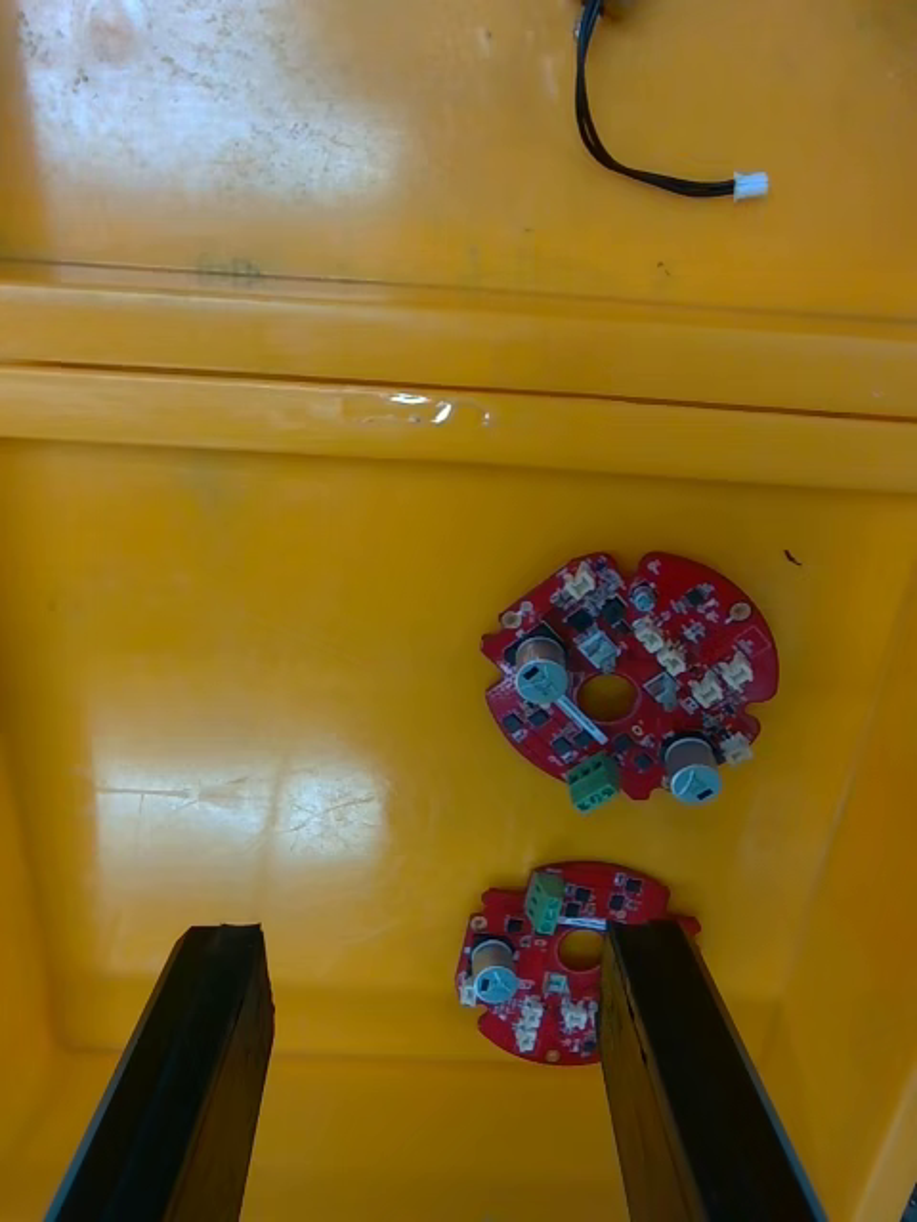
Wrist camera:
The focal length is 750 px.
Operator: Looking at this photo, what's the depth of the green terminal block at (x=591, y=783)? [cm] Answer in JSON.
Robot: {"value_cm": 25.1}
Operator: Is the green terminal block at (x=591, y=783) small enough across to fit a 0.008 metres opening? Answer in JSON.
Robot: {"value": false}
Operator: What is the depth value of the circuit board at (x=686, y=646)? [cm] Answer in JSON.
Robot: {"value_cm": 23.3}
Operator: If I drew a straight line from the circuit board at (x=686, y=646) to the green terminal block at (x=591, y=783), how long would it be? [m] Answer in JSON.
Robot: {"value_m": 0.057}
